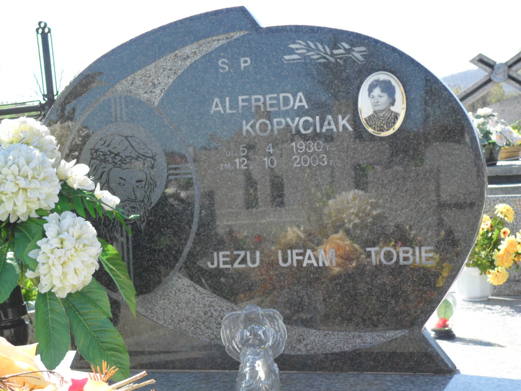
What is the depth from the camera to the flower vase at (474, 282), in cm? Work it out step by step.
Edge pixels: (456, 286), (492, 286)
Physical span parallel to the image plane ≈ 11.0 cm
Span in the image = 492 − 456 = 36 px
Focal length ≈ 1120 px
Depth = focal length × physical span ÷ span in the image = 1120 × 11.0 ÷ 36 = 342.2 cm
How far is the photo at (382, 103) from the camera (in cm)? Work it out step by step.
Edge pixels: (381, 71), (381, 136)
Physical span parallel to the image plane ≈ 14.6 cm
Span in the image = 136 − 71 = 65 px
Depth = focal length × physical span ÷ span in the image = 1120 × 14.6 ÷ 65 = 251.6 cm
